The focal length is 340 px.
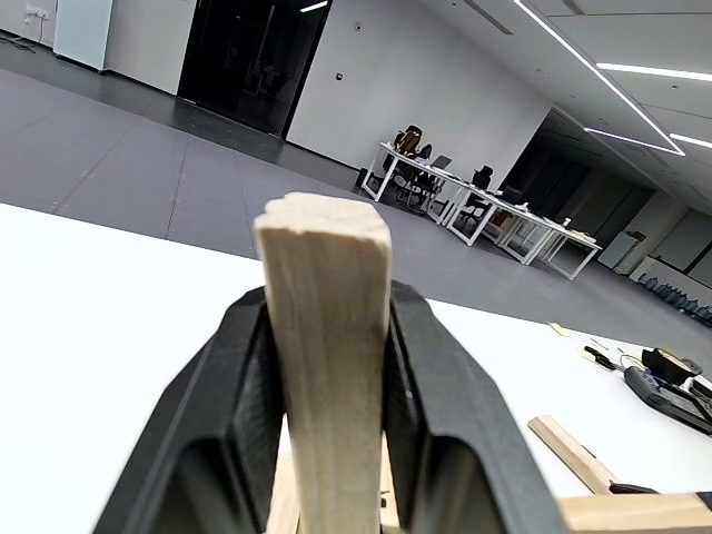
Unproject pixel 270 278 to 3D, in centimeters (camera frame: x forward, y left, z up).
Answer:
(6.9, 1.7, 0.0)

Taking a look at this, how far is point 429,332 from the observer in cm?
6.9

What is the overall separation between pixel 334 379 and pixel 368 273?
0.027 meters

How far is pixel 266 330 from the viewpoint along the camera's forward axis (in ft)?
0.243

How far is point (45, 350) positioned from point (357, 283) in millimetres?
314

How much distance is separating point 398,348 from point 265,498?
4.2 centimetres

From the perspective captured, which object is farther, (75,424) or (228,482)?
(75,424)

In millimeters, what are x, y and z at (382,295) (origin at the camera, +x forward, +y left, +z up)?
(69, -6, -3)

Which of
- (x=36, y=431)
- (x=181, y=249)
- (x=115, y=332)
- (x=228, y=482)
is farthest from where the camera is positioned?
(x=181, y=249)

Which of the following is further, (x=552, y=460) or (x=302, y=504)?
(x=552, y=460)

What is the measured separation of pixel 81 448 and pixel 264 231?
251 mm

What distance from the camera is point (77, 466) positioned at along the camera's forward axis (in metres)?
0.209

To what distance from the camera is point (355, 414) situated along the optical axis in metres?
0.080

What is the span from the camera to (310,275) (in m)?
0.067

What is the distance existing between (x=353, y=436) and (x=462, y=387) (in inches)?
1.44

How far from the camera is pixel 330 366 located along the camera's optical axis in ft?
0.245

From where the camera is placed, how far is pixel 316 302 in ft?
0.227

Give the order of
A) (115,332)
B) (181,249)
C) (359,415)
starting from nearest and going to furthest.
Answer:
(359,415) → (115,332) → (181,249)

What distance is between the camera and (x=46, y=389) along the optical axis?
238 millimetres

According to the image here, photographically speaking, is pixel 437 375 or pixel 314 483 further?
pixel 314 483

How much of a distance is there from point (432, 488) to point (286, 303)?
0.144 ft

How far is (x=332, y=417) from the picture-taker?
8.1 centimetres

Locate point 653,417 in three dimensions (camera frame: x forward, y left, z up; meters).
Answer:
(0.630, -0.568, -0.261)
